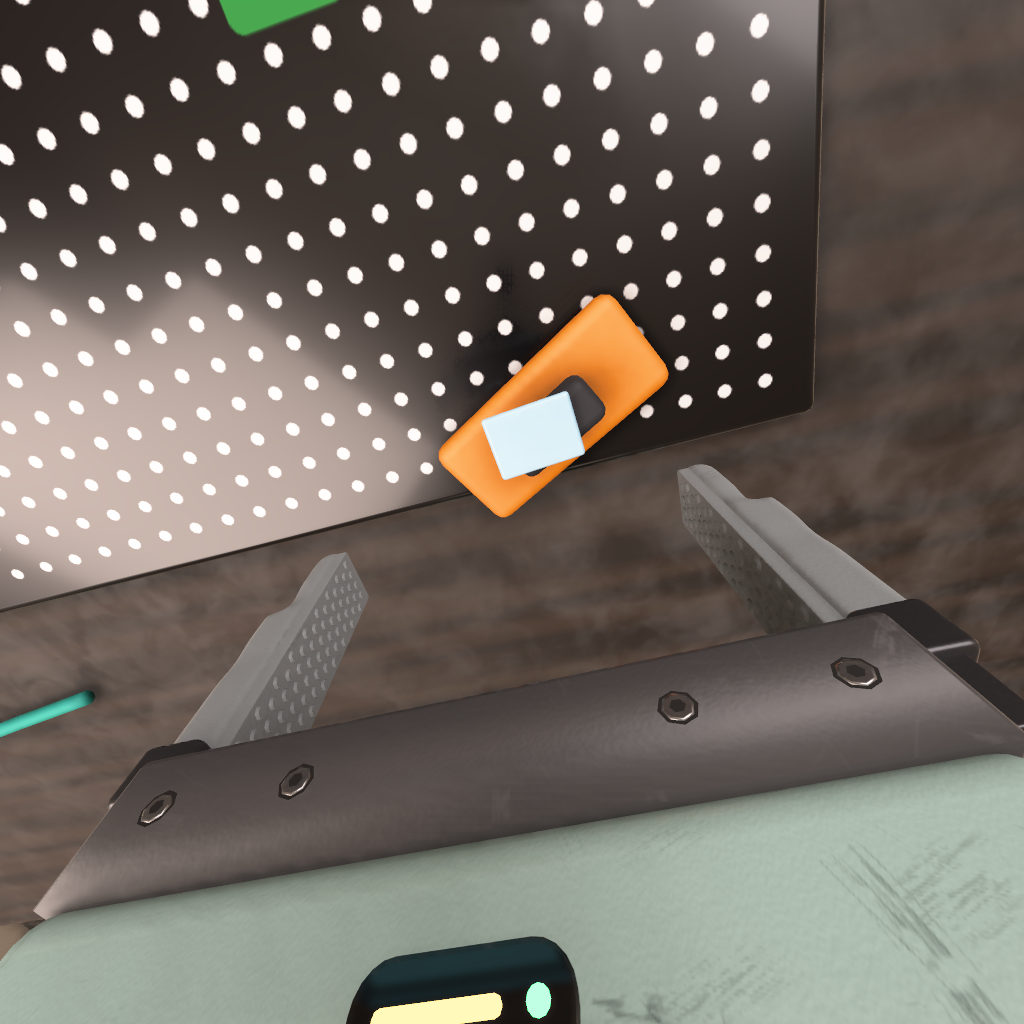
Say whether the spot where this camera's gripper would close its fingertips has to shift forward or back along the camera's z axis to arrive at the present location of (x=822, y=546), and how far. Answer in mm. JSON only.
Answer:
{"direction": "back", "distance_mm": 60}

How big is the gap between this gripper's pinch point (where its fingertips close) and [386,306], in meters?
0.162

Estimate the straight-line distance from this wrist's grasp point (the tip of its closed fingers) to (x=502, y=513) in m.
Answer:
0.126

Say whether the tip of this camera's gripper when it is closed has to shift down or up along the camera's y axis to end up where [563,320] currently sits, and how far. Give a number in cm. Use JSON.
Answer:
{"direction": "up", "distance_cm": 11.2}

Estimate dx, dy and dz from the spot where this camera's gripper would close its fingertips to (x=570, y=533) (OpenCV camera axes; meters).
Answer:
(0.041, 0.007, 0.165)

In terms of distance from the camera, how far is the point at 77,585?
0.317 meters

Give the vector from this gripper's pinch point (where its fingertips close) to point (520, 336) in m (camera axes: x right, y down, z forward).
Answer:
(0.004, -0.105, 0.097)

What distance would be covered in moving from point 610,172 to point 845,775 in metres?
0.256

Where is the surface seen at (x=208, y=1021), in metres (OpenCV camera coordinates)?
(-0.026, 0.044, 0.039)

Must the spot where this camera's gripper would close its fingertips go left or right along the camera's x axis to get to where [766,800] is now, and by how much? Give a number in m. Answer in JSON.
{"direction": "right", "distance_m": 0.024}

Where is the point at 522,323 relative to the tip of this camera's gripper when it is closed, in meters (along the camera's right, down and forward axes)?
(0.005, -0.111, 0.094)

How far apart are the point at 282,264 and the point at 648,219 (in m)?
0.186

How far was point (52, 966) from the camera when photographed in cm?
4.7

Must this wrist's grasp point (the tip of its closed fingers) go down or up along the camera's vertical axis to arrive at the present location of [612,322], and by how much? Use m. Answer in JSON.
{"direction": "up", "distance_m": 0.104}

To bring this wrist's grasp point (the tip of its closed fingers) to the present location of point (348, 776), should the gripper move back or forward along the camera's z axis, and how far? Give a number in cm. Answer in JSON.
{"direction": "back", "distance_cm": 9.4}

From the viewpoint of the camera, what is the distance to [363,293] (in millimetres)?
239

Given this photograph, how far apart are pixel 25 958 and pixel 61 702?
1.516ft

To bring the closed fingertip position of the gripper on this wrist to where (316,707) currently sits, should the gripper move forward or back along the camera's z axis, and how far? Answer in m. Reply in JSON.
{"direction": "back", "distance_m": 0.036}

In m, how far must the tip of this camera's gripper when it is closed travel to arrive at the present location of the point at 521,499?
0.122

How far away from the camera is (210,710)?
0.097 metres
